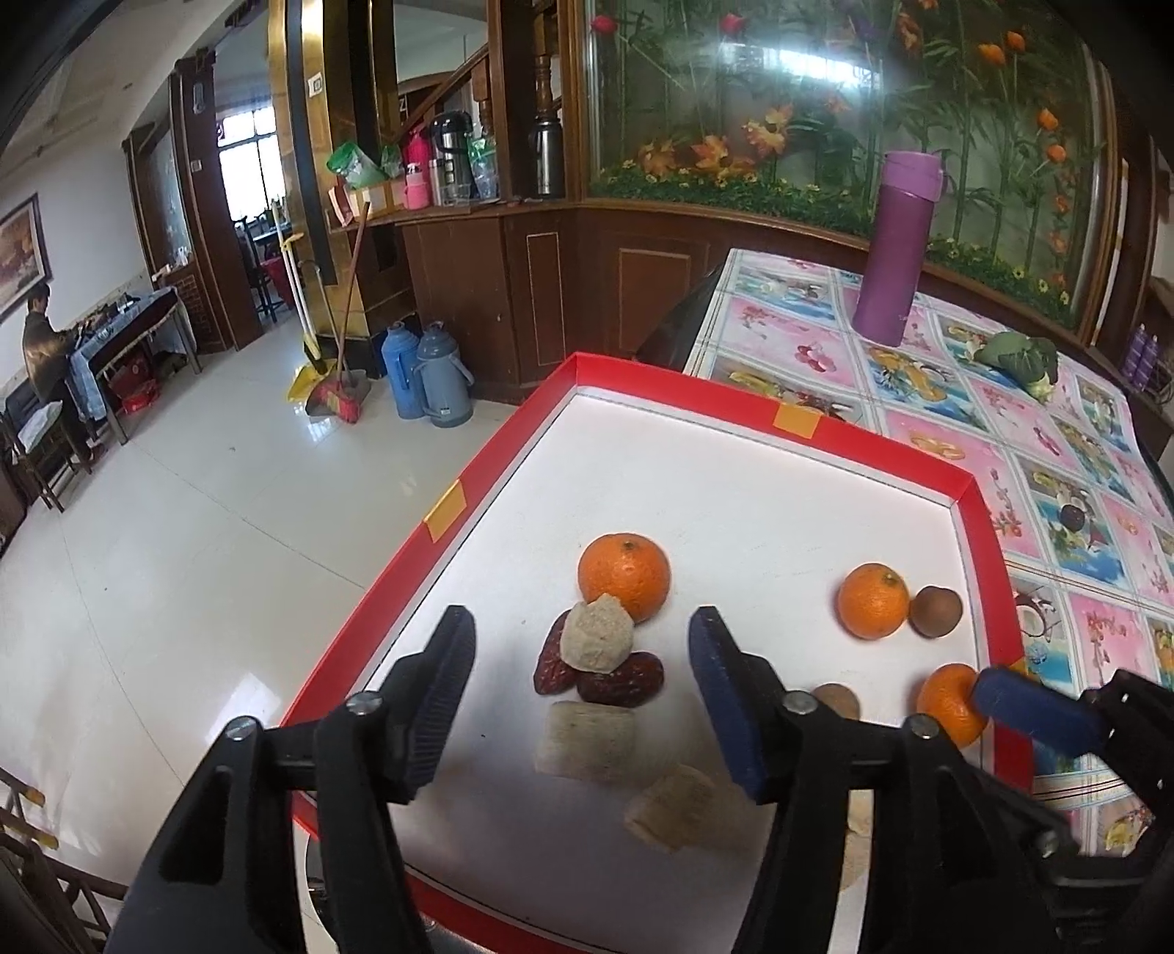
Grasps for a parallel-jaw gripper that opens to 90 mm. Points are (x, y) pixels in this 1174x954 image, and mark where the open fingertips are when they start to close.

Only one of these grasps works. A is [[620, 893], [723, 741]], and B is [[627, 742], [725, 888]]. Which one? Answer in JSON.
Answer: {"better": "A", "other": "blocked"}

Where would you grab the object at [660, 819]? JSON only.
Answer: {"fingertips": [[623, 914], [696, 711]]}

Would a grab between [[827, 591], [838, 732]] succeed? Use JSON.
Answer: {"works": false, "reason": "finger_hits_object"}

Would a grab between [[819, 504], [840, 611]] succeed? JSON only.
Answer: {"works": false, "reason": "finger_hits_object"}

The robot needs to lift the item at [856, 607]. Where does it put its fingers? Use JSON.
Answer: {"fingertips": [[820, 572], [905, 657]]}

